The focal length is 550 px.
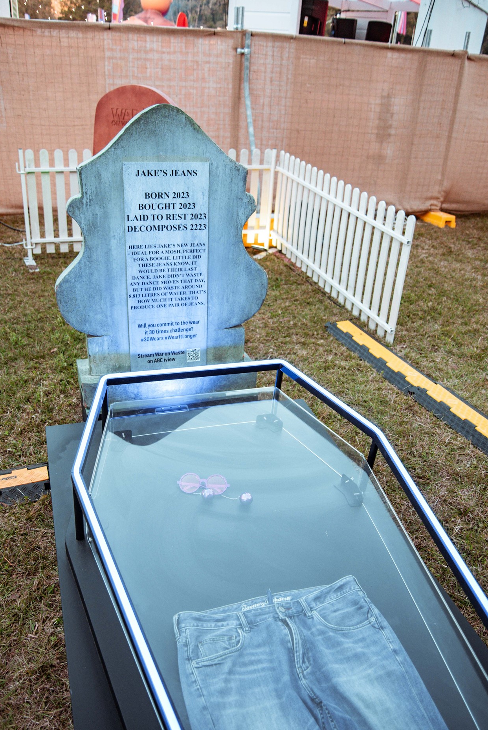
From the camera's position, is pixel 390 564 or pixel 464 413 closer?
pixel 390 564

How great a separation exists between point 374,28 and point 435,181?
7.54m

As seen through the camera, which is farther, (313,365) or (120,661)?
(313,365)

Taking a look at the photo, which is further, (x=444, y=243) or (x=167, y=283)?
(x=444, y=243)

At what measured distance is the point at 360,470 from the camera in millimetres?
2408

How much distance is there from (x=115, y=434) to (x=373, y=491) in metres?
1.25

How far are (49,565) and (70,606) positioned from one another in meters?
0.57

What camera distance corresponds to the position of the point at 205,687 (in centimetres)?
156

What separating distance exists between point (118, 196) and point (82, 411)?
144cm

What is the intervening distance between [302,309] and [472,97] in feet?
19.1

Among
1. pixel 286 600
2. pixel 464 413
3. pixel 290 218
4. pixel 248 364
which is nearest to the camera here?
pixel 286 600

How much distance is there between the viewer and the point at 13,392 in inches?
158

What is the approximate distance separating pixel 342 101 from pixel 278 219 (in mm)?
2608

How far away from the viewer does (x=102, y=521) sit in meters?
2.08

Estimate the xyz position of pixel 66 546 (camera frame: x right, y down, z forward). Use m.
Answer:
(-0.79, 0.81, 2.45)

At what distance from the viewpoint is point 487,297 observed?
20.5 ft

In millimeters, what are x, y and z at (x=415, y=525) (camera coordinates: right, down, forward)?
(944, 886, 3066)

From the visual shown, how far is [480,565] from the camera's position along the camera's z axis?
2.81 m

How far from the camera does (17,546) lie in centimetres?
277

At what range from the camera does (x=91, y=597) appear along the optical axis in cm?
216

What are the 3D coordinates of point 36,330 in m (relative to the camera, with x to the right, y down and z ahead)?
(-1.85, -0.31, 4.94)

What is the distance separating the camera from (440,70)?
28.3 ft

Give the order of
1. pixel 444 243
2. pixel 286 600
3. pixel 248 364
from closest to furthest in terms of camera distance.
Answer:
pixel 286 600
pixel 248 364
pixel 444 243
